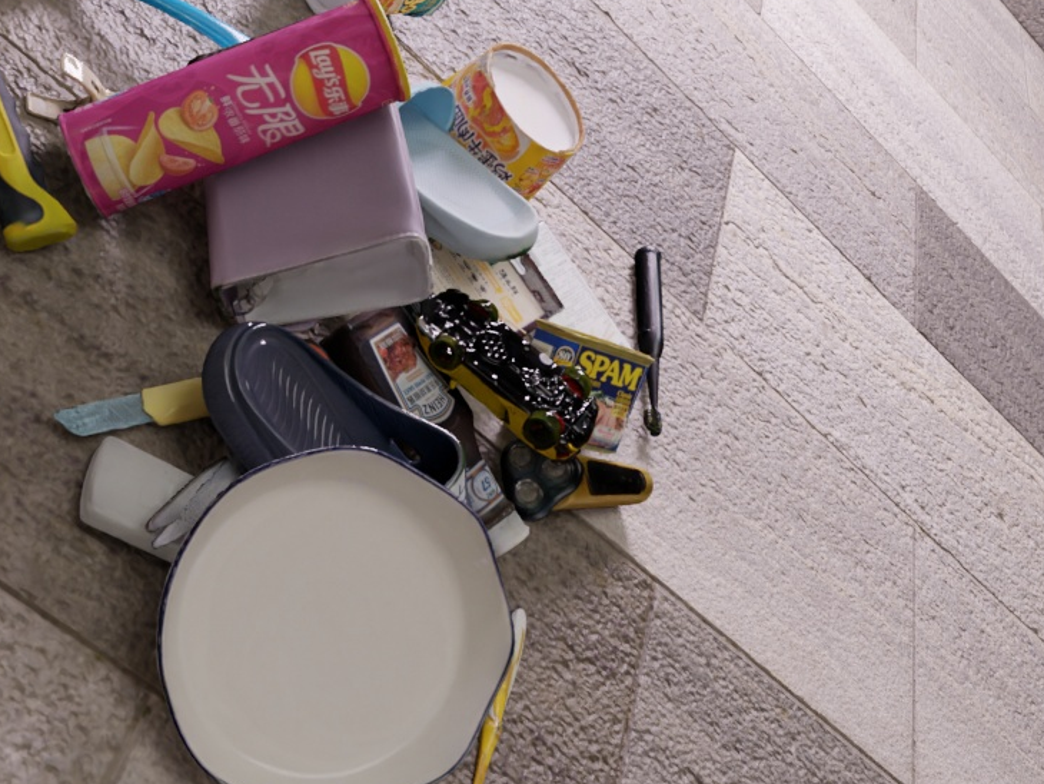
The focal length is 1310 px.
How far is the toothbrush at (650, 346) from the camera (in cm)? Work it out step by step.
Opposite edges: (645, 246), (654, 436)
Real size across the line of sight ≈ 17.1 cm
Size in pixels = √((654 − 645)² + (436 − 246)²) = 190 px
Depth = focal length × real size / size in pixels = 1310 × 17.1 / 190 = 117.9 cm
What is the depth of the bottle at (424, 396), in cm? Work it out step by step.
Opposite edges: (348, 320), (529, 533)
Real size across the line of sight ≈ 19.7 cm
Size in pixels = √((529 − 348)² + (533 − 320)²) = 280 px
Depth = focal length × real size / size in pixels = 1310 × 19.7 / 280 = 92.2 cm
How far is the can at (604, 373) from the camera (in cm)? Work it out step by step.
Opposite edges: (526, 330), (644, 378)
Real size across the line of sight ≈ 9.9 cm
Size in pixels = √((644 − 526)² + (378 − 330)²) = 127 px
Depth = focal length × real size / size in pixels = 1310 × 9.9 / 127 = 102.1 cm
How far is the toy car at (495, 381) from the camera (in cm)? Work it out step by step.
Opposite edges: (407, 306), (589, 441)
Real size across the line of sight ≈ 16.2 cm
Size in pixels = √((589 − 407)² + (441 − 306)²) = 227 px
Depth = focal length × real size / size in pixels = 1310 × 16.2 / 227 = 93.5 cm
